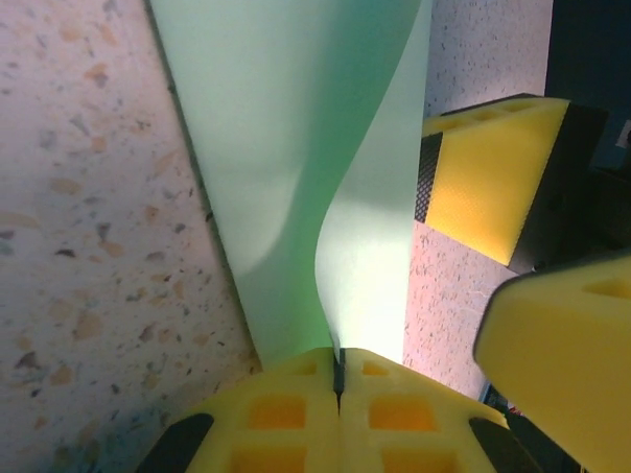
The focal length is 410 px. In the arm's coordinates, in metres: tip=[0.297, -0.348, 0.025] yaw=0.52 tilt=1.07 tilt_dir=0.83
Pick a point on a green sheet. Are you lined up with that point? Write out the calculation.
Green sheet: at (298, 68)
Going straight down, the gripper lands at: (290, 355)
Error right in the picture ≈ -0.003 m
Error up in the picture ≈ 0.066 m
Picture right, in the arm's axes = (cos(yaw), sin(yaw)) = (cos(0.52), sin(0.52)) = (0.868, 0.497)
Picture up, in the arm's axes = (-sin(yaw), cos(yaw)) = (-0.497, 0.868)
Move = error right × picture right + error up × picture up = -0.003 × (0.868, 0.497) + 0.066 × (-0.497, 0.868) = (-0.035, 0.056) m
New position = tip + move = (0.297, -0.348) + (-0.035, 0.056) = (0.262, -0.292) m
Length of the move = √((-0.035)² + 0.056²) = 0.066 m
Lined up (within 0.02 m)? 0.066 ≥ 0.02, so no
